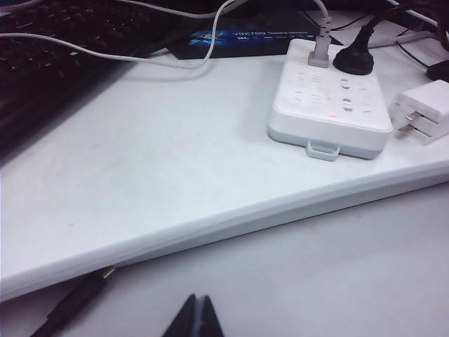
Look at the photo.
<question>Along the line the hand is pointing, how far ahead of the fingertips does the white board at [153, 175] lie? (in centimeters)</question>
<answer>11.6 cm</answer>
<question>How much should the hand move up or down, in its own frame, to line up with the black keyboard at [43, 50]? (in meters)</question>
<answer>0.037 m up</answer>
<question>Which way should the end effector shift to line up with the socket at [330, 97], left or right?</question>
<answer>right</answer>
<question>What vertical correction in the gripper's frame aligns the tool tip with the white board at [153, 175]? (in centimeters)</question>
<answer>2.6 cm down</answer>
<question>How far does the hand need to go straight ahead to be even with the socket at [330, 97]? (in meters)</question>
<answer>0.191 m</answer>
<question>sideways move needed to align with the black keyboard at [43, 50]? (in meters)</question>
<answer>0.150 m left</answer>
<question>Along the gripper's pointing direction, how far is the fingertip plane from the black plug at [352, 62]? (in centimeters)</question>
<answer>24.7 cm</answer>
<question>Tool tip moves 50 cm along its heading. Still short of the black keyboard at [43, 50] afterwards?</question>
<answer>no</answer>
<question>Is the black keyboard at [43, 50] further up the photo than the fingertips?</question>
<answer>yes</answer>
